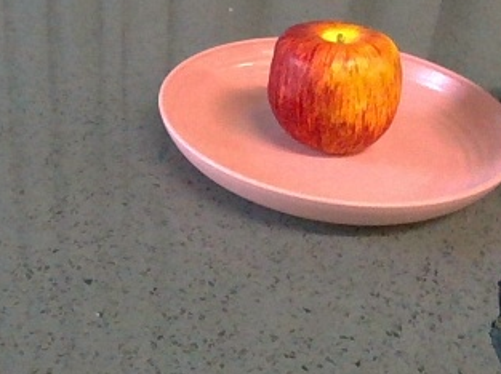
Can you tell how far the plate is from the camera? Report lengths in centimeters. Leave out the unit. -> 35.7
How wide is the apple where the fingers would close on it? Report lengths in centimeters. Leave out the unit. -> 6.8
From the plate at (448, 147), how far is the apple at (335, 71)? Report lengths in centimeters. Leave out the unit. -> 9.3
